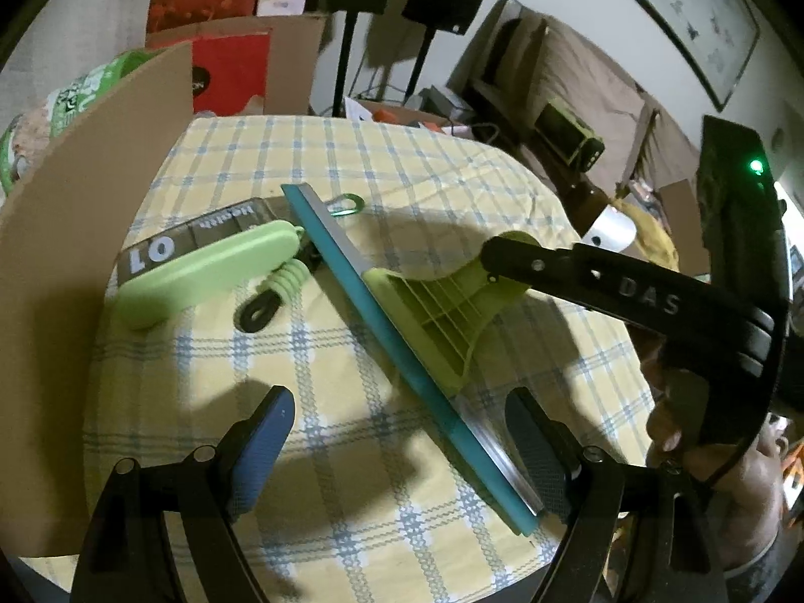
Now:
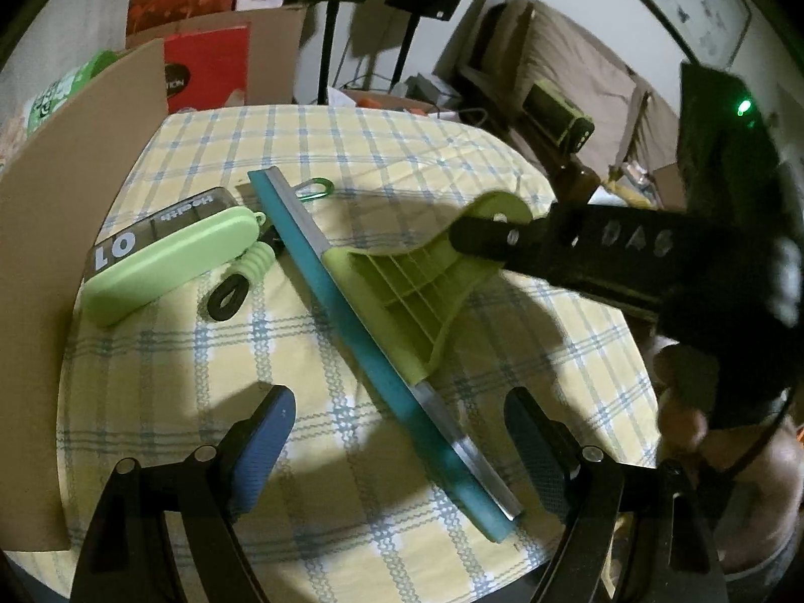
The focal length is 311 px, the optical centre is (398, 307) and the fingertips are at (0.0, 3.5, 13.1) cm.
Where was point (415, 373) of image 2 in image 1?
[452, 386]
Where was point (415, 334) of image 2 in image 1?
[447, 351]
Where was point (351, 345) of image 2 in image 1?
[394, 358]
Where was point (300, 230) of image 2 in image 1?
[338, 247]
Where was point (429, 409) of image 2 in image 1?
[465, 418]
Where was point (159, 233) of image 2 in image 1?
[198, 239]
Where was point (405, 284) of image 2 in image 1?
[437, 307]
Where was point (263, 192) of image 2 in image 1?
[297, 207]
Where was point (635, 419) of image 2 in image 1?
[637, 429]
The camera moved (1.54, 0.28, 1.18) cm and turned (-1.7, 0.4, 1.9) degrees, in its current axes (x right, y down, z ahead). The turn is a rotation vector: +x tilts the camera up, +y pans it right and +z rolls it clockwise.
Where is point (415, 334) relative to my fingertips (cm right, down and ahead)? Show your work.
Match in image 1: (447, 351)
Lens distortion: small
Without the rotation = (447, 351) rotated by (1.7, -0.4, -1.9) degrees = (446, 340)
Shift in x = 446 − 415 = 31 px
Pixels from centre = 446 − 398 = 48 px
Depth = (focal length × move right − pixels from centre × move ahead) ÷ shift = (311 × 1.54 − 48 × 1.18) ÷ 31 = (478.94 − 56.64) ÷ 31 = 422.3 ÷ 31 = 13.6 cm
Right of the camera = (x − centre x) × depth ÷ focal length = (415 − 398) × 13.6 ÷ 311 = 0.7 cm
Down from the camera = (y − centre y) × depth ÷ focal length = (334 − 307) × 13.6 ÷ 311 = 1.2 cm
From the fingertips = (right, down, depth) − fingertips = (0.7, 1.2, 13.6) − (0.0, 3.5, 13.1) = (0.7, -2.3, 0.5) cm
Between the fingers? no
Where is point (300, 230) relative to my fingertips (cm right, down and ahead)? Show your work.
Match in image 1: (338, 247)
Lens distortion: too large to triangulate
Estimated depth ≈ 15.0 cm
Right of the camera ≈ -5.0 cm
Down from the camera ≈ -3.9 cm
From the fingertips = (right, down, depth) − fingertips = (-5.0, -3.9, 15.0) − (0.0, 3.5, 13.1) = (-5.0, -7.4, 1.9) cm
Between the fingers? no
